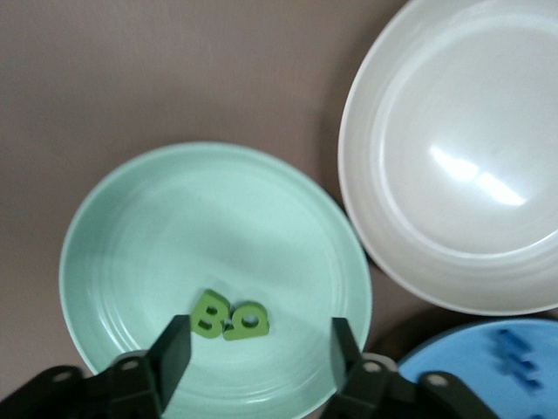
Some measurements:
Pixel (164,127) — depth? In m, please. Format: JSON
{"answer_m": 0.214}

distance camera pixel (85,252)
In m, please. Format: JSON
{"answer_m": 0.214}

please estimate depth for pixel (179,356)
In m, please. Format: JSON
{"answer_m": 0.141}

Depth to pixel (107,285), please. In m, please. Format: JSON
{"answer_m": 0.226}

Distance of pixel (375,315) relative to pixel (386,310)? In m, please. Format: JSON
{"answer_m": 0.008}

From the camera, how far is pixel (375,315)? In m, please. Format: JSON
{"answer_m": 0.229}

